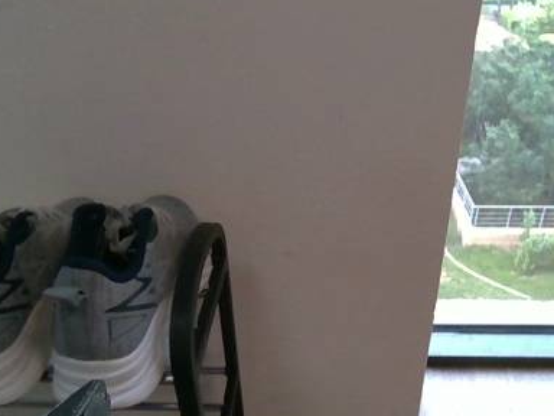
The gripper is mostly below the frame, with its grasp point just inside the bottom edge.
[request] Is the dark sneaker at 117,276 leftwards compared to the claw? True or false?
[reply] True
[request] If we only count the gripper's forward direction, how far is the dark sneaker at 117,276 from the fingertips?
[reply] 11.0 inches
